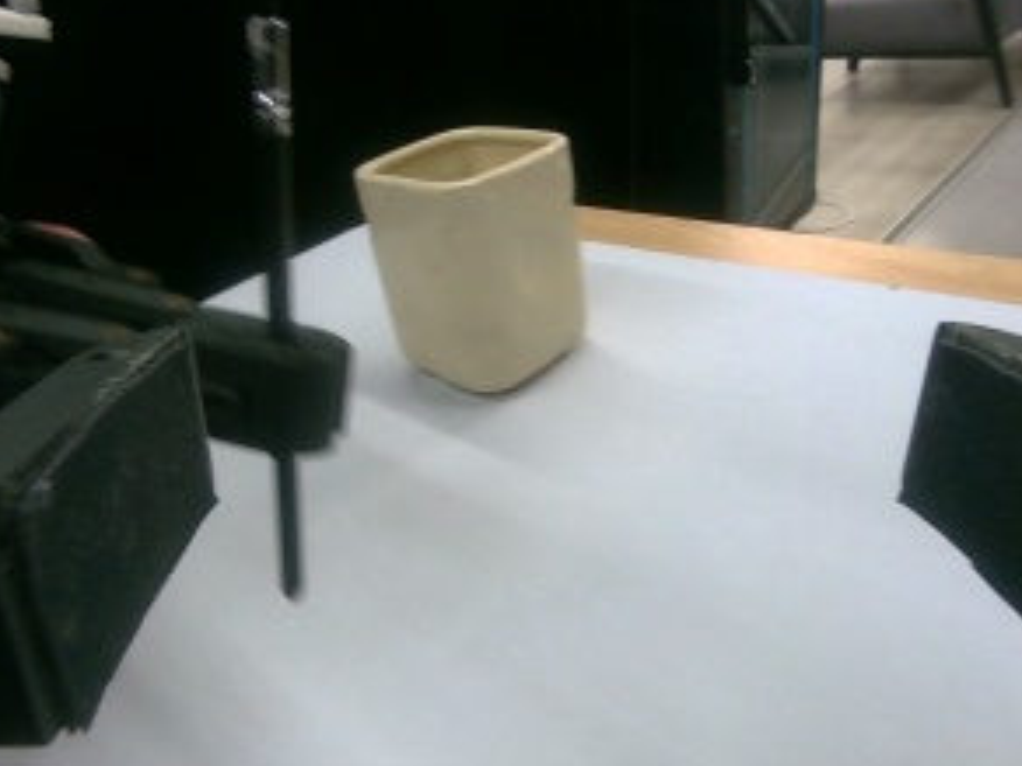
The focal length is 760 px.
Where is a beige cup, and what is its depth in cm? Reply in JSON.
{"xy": [463, 194], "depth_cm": 31.4}
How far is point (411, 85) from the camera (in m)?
1.266
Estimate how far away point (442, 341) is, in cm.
36.4
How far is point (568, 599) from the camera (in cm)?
25.9
